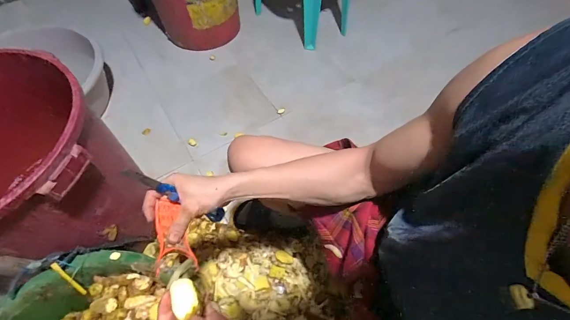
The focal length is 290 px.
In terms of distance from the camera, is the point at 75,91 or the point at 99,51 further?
the point at 99,51

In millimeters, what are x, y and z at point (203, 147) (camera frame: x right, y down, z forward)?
(-324, -50, 1131)

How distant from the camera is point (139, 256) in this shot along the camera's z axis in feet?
2.056

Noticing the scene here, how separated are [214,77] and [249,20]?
1.478 ft

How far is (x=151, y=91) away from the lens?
1.372 meters

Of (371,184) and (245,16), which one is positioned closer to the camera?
(371,184)

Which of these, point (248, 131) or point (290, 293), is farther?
point (248, 131)

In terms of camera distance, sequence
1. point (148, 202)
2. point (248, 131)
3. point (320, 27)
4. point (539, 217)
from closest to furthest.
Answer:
point (539, 217)
point (148, 202)
point (248, 131)
point (320, 27)

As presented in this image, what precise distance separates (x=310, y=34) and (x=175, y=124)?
32.94 inches

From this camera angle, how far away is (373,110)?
4.270ft

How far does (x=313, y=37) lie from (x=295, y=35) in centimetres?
22.5

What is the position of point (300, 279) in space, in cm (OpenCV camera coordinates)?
(4.4, 34.5, 82.6)

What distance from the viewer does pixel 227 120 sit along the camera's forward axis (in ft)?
4.346

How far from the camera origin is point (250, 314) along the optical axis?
748 mm

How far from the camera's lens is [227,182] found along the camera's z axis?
439 millimetres

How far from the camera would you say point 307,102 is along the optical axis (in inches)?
50.81

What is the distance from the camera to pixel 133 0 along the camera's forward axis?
162.7 cm

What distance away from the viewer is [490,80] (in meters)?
0.262

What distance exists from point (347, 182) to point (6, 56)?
748 mm

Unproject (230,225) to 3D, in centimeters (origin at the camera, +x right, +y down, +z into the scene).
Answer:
(-18.0, 21.8, 94.7)

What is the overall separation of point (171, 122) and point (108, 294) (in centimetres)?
83.8

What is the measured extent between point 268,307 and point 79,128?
1.996ft

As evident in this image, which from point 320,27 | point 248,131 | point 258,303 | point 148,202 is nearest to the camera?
point 148,202
